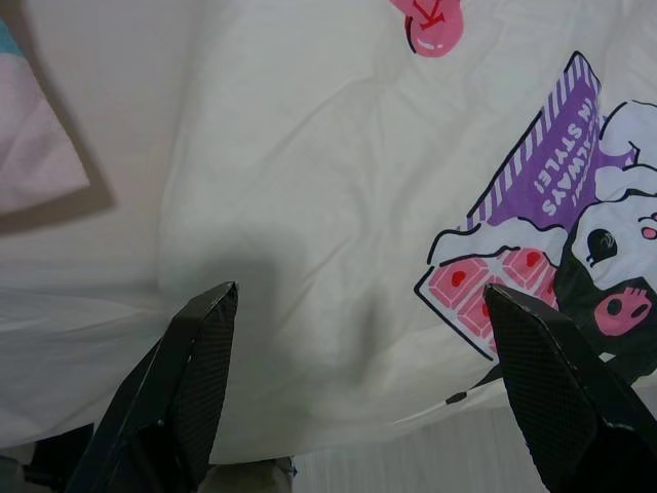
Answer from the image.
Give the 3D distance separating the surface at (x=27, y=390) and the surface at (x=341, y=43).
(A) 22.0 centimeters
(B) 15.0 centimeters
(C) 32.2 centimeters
C
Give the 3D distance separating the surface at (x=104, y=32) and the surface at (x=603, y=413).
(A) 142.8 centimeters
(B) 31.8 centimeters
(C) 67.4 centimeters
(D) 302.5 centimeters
B
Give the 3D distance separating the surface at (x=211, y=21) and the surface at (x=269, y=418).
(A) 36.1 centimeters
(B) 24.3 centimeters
B
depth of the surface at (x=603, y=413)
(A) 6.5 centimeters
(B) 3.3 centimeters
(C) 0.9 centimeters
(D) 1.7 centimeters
A
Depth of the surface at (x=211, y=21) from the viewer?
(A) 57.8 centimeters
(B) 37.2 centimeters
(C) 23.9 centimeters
C
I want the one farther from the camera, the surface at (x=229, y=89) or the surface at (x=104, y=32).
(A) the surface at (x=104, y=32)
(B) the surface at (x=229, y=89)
A
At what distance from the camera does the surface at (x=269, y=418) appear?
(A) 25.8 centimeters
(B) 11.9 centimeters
A
